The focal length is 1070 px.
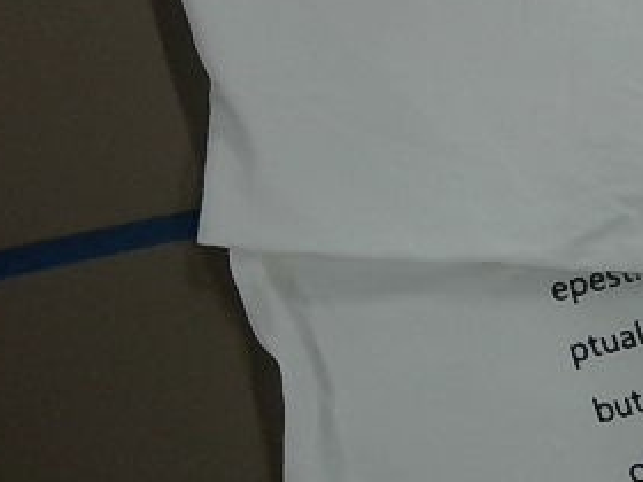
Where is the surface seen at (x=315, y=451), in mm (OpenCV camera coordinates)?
(-2, 66, 342)

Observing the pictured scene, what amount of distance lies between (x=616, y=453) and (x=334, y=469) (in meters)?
0.096

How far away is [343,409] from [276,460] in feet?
0.086

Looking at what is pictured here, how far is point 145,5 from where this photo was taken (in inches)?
15.55

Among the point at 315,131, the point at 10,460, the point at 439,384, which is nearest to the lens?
the point at 10,460

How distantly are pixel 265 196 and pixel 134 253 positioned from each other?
0.153 feet

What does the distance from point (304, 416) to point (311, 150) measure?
9.3cm

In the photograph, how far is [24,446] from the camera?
335mm

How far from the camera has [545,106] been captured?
1.305 feet

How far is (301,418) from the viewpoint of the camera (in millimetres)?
345

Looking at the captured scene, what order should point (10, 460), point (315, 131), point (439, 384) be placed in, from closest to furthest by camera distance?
point (10, 460), point (439, 384), point (315, 131)

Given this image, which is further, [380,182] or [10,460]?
[380,182]

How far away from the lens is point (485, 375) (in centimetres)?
35.8

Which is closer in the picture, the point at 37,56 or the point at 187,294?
the point at 187,294

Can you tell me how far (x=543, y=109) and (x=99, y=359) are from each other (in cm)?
18.3

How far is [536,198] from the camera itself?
0.382m

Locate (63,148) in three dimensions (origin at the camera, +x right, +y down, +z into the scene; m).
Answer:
(-0.086, -0.031, 0.371)

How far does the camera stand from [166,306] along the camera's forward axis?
356 mm

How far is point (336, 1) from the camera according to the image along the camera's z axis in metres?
0.404

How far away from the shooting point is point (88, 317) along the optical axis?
35.1 cm

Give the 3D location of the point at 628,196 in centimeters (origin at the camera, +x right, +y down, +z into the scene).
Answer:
(11.4, -1.7, 38.7)

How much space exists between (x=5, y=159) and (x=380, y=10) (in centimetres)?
14.4

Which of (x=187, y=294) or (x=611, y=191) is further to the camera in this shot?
(x=611, y=191)
